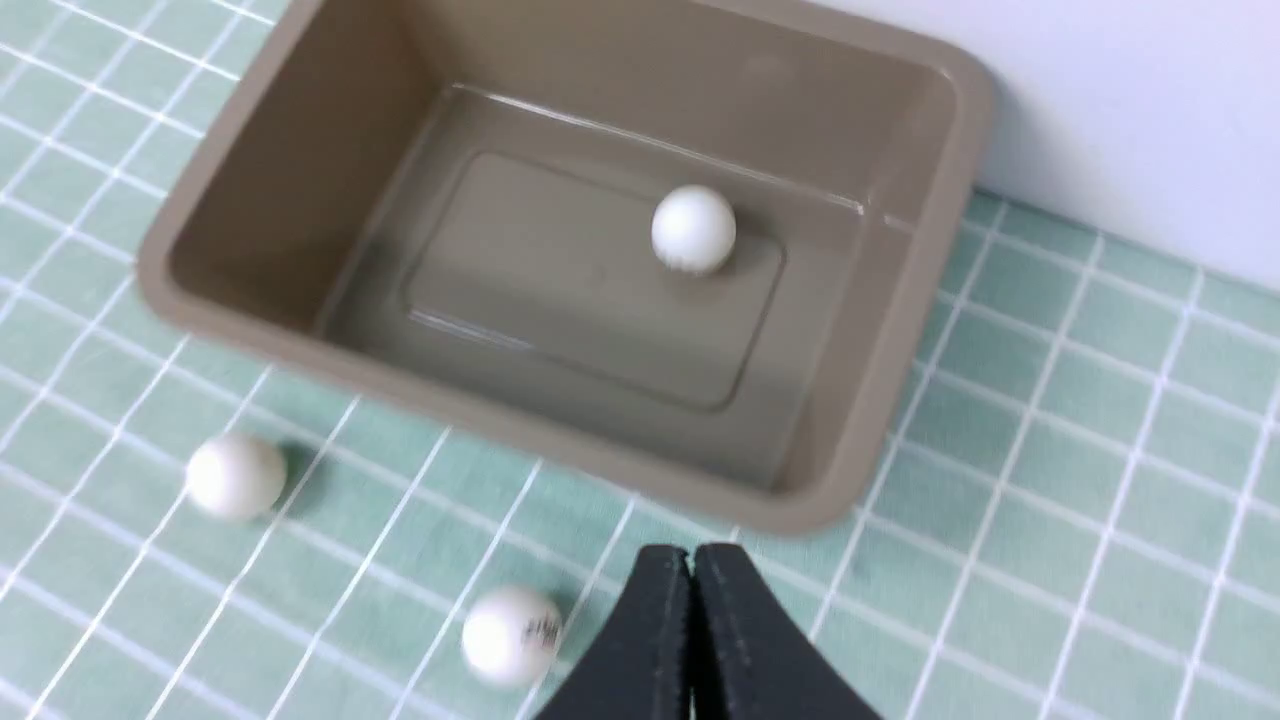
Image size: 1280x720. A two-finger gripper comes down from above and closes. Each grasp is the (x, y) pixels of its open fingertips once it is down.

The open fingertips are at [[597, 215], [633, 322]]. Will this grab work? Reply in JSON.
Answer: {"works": false, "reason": "misses"}

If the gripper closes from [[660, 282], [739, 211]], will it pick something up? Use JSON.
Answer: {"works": true}

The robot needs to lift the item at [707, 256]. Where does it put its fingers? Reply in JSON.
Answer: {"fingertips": [[634, 243], [753, 239]]}

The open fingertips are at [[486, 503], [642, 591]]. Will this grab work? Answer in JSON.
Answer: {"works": false, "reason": "misses"}

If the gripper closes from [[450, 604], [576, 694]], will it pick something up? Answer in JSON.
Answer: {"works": true}

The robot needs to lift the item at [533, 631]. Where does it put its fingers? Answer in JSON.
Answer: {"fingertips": [[485, 706], [551, 571]]}

